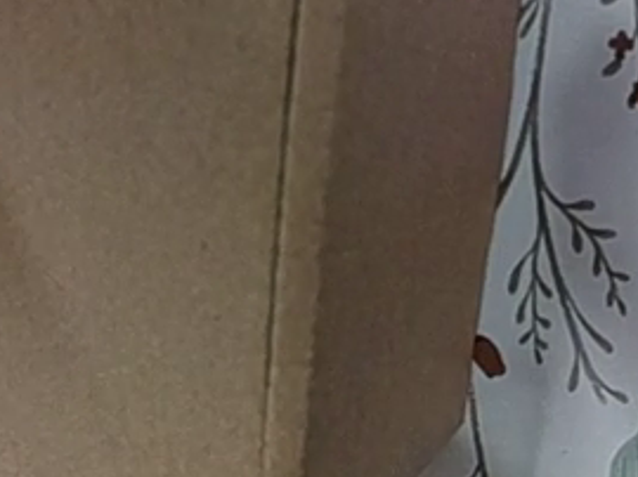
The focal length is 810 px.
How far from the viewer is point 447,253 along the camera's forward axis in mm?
114

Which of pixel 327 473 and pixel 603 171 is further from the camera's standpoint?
pixel 603 171

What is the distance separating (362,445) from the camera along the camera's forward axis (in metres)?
0.103

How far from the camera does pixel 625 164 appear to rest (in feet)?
0.394

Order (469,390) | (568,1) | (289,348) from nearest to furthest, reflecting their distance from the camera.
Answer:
(289,348)
(568,1)
(469,390)

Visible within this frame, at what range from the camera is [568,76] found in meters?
0.122

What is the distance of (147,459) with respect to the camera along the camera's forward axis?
0.328 feet

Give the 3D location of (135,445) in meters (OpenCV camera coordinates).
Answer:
(-0.024, 0.027, 0.100)

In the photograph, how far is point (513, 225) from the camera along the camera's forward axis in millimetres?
132

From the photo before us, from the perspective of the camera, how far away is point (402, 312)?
10.4cm

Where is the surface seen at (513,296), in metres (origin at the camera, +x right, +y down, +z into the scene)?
(0.033, 0.010, 0.135)

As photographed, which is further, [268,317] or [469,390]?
[469,390]

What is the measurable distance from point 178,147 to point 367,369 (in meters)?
0.036

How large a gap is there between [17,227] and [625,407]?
0.100m

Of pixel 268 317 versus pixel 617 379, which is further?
pixel 617 379

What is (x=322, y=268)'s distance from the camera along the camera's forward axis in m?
0.083

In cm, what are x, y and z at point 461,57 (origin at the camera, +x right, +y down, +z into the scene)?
(1.9, -2.3, 10.2)

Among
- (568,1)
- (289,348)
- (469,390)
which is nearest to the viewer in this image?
(289,348)

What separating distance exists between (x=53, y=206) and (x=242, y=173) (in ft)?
0.096

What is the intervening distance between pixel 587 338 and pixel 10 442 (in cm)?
9.4

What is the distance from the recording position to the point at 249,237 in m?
0.084

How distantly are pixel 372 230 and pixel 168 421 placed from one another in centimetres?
3.4

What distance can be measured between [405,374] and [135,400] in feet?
0.120
